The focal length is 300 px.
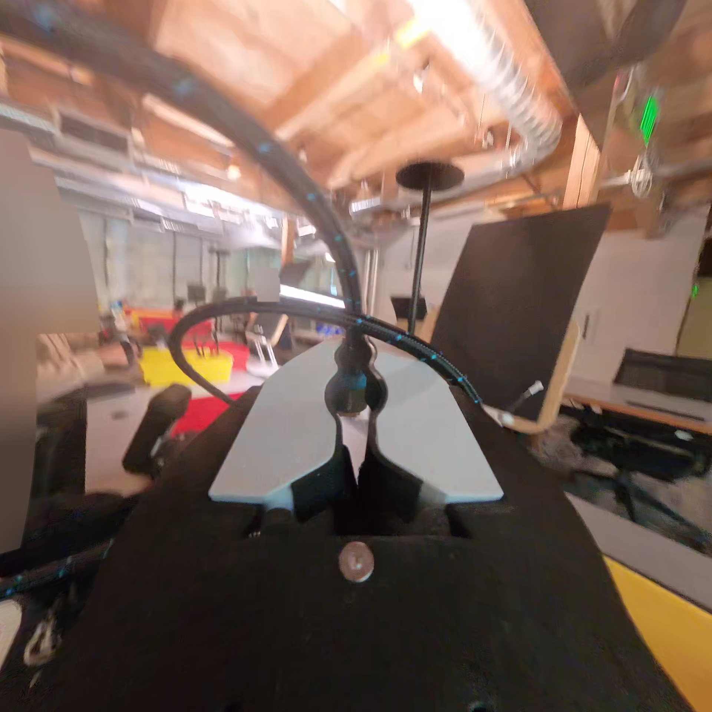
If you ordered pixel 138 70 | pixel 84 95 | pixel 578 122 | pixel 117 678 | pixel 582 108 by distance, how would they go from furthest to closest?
pixel 84 95 → pixel 578 122 → pixel 582 108 → pixel 138 70 → pixel 117 678

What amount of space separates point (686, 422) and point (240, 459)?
1788 millimetres

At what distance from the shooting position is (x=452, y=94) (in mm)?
3156

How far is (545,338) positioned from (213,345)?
1354mm

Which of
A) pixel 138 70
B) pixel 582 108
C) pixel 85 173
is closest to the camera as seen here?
pixel 138 70

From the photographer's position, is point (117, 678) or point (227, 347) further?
point (227, 347)

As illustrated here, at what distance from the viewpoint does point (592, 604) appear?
0.159ft

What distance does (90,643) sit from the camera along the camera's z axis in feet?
0.14

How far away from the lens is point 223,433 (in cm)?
7.8

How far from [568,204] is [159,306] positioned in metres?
5.62

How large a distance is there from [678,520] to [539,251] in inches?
82.93

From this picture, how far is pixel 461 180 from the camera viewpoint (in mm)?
1771

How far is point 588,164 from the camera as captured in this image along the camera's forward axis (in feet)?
7.53

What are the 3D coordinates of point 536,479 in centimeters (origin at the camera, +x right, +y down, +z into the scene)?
(4.1, 2.8, 6.8)

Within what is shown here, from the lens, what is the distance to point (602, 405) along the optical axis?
1.40 meters

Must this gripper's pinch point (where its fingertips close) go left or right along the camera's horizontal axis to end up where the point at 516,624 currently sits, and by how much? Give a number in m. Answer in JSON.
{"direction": "right", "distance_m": 0.024}

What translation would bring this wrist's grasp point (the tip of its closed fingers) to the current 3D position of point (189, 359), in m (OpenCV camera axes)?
(-0.635, 0.022, 0.996)

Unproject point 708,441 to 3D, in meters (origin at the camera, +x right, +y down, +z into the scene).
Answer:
(1.427, 0.348, 1.211)

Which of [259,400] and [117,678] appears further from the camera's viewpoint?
[259,400]

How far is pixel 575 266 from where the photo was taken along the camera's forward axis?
1.841ft

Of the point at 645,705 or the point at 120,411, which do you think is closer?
the point at 645,705

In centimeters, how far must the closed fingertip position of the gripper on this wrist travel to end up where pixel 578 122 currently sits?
337.2

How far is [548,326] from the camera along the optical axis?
563mm

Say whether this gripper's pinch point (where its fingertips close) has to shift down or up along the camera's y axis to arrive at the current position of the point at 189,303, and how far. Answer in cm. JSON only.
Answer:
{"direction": "up", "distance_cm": 85.2}

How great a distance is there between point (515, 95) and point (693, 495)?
122.84 inches

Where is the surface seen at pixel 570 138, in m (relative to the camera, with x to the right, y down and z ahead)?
(2.308, -2.344, 3.219)

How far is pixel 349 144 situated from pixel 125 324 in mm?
3782
